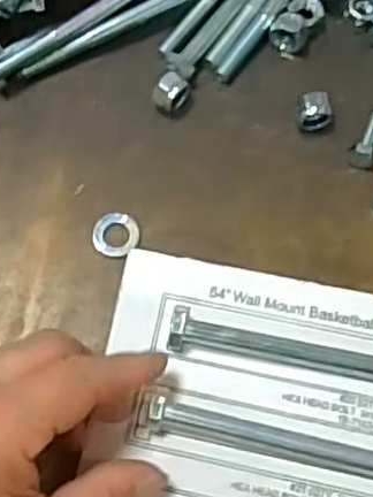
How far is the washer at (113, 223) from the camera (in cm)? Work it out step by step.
Opposite edges: (91, 235), (140, 235)
Physical size ≈ 2.5 cm
Apparent size = 140 − 91 = 49 px
Focal length ≈ 760 px
Depth = focal length × physical size / apparent size = 760 × 2.5 / 49 = 38.8 cm
